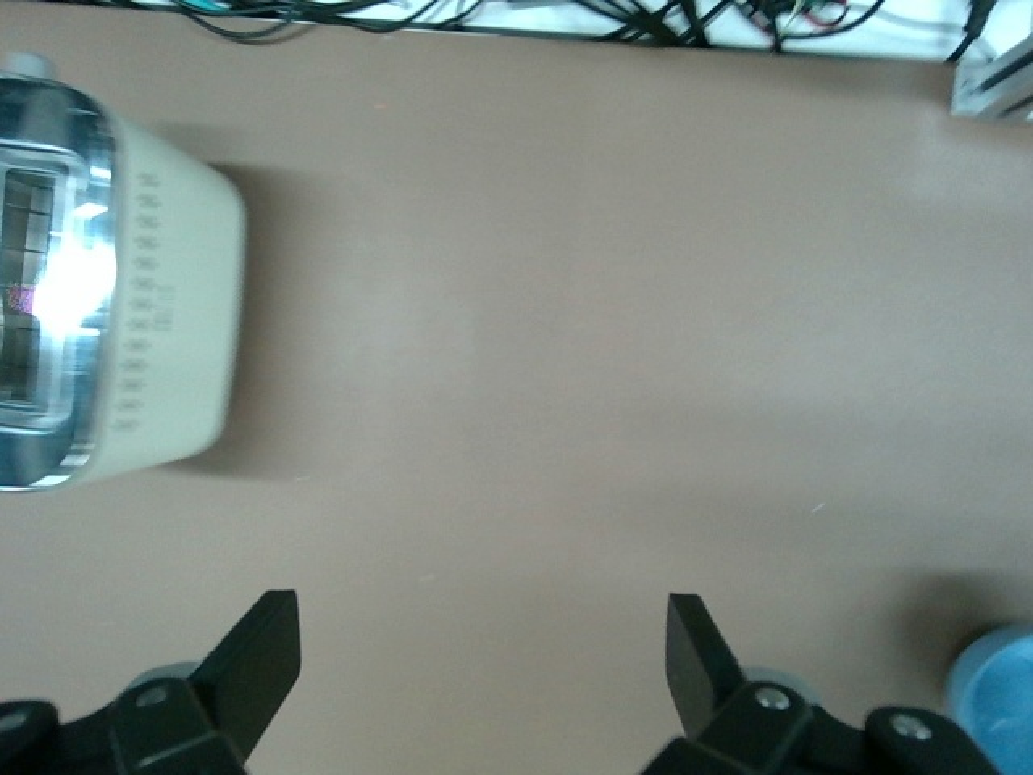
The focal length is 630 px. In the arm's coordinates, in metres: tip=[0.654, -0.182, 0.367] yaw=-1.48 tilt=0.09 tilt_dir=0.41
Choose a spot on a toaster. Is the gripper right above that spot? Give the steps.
Toaster: pixel (120, 230)
Where the gripper would land: (524, 468)
Offset right in the image ≈ -0.242 m
Offset up in the image ≈ 0.169 m
Image right, in the arm's axes = (cos(yaw), sin(yaw)) = (cos(-1.48), sin(-1.48)) = (0.091, -0.996)
Image up, in the arm's axes = (-sin(yaw), cos(yaw)) = (0.996, 0.091)
Move = offset right × image right + offset up × image up = -0.242 × (0.091, -0.996) + 0.169 × (0.996, 0.091) = (0.146, 0.256) m
Goal = tip + move = (0.654, -0.182) + (0.146, 0.256) = (0.800, 0.074) m
Distance to move = √(0.146² + 0.256²) = 0.295 m
Lined up (within 0.02 m)? 0.295 ≥ 0.02, so no
